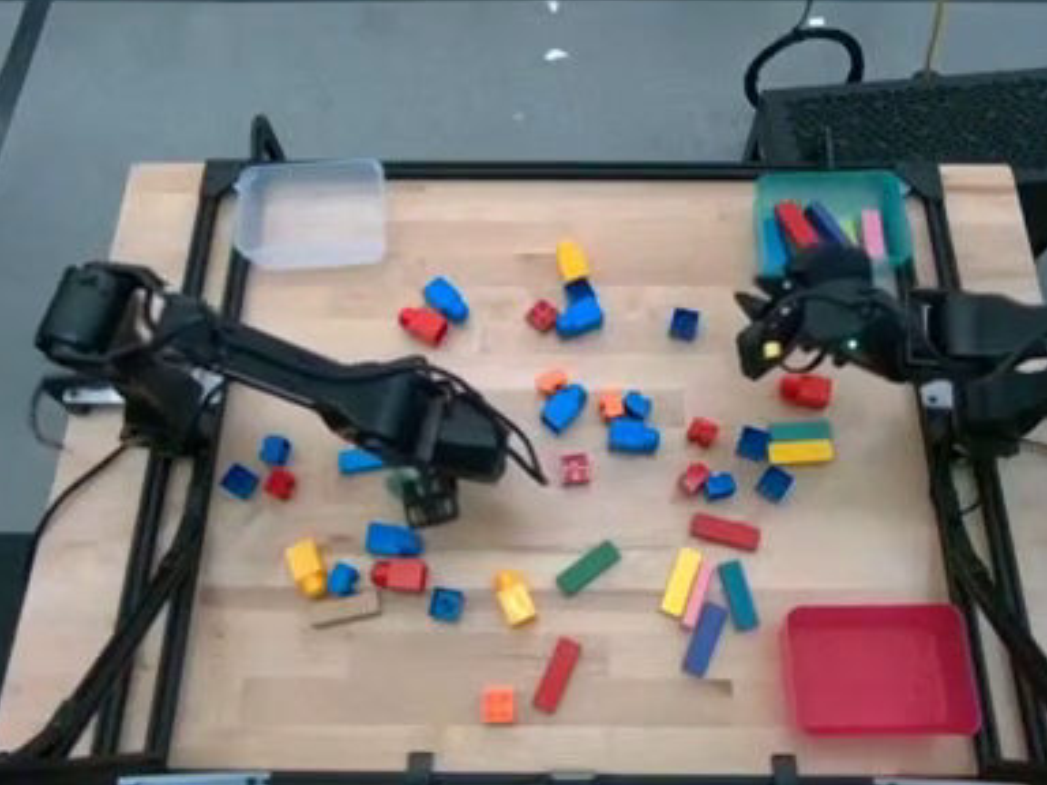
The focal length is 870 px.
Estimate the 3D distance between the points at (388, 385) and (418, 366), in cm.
18.4
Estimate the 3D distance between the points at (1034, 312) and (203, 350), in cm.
69.1
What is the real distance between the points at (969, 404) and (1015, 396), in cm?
4.4
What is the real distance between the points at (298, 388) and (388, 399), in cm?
7.8
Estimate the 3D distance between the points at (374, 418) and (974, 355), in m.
0.516
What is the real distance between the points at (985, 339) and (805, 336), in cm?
17.2
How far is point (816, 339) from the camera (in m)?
0.859
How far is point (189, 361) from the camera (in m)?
0.667
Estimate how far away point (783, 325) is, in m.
0.876
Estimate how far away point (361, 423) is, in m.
0.733
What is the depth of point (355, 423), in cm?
73.0
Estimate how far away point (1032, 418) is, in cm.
88.2
